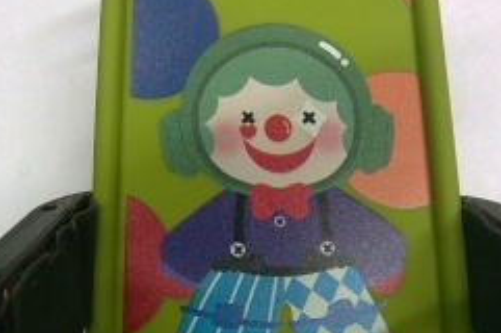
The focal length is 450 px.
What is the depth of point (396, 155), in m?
0.088
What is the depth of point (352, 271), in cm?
8.5
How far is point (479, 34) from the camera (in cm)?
15.8
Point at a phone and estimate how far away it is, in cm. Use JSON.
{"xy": [279, 207], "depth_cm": 8.7}
